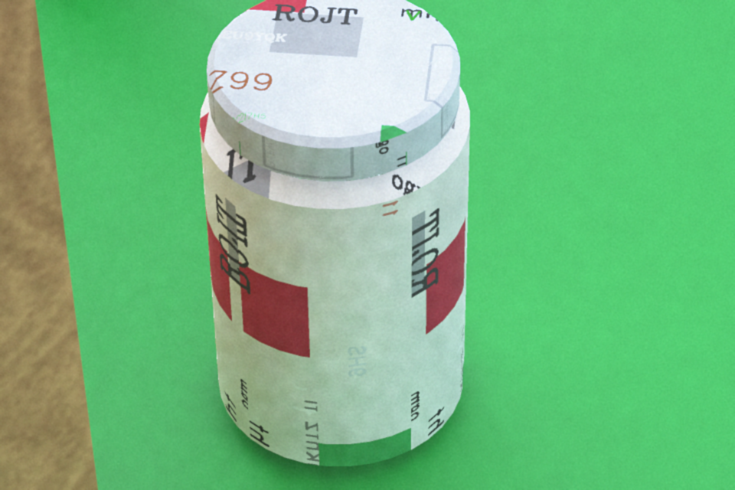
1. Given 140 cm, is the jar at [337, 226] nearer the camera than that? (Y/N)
Y
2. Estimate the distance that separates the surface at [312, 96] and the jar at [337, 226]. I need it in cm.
3.4 cm
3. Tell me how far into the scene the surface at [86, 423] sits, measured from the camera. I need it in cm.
52.2 cm
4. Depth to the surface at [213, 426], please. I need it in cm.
71.7 cm
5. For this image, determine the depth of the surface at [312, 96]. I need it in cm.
63.1 cm
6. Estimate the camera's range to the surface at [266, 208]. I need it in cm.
63.6 cm
